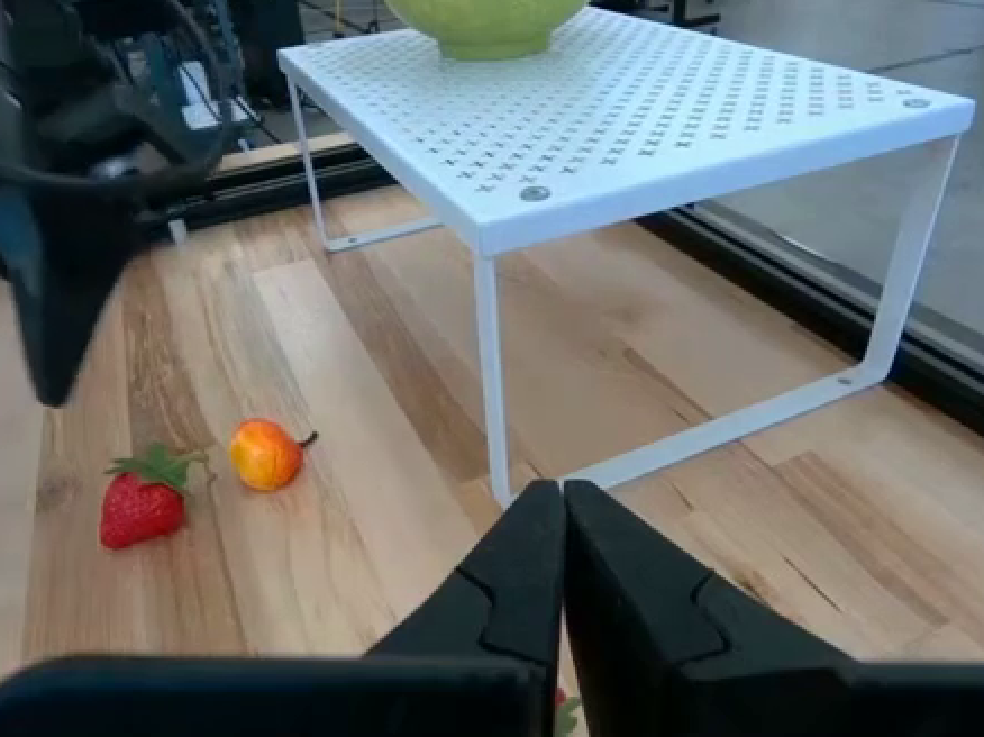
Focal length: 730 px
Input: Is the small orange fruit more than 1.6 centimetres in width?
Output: Yes
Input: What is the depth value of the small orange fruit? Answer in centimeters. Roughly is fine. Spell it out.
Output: Thirty-three centimetres
